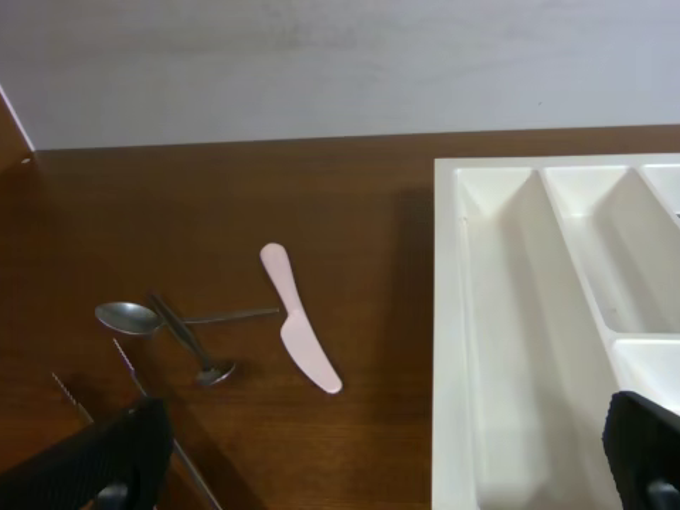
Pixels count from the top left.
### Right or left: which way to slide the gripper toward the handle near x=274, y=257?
left

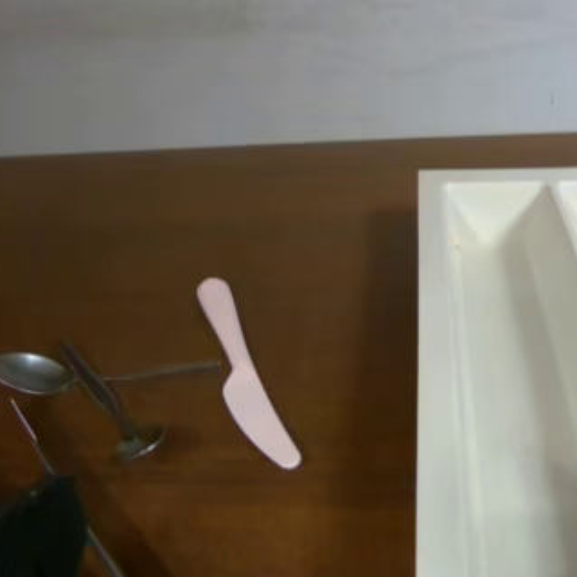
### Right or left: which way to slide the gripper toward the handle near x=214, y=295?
left

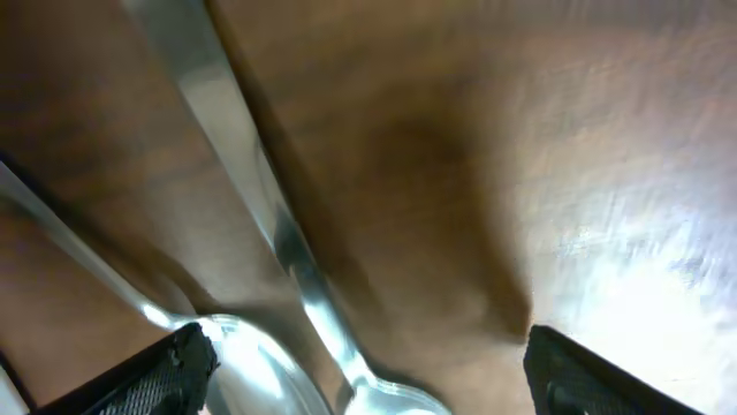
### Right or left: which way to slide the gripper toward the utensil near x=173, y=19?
left

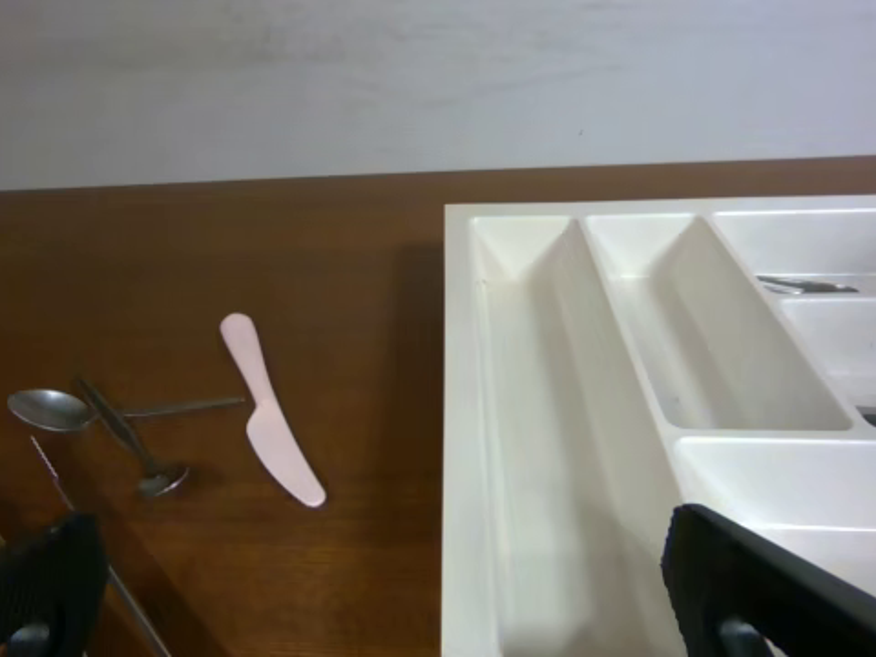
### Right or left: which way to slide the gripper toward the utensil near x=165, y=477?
left

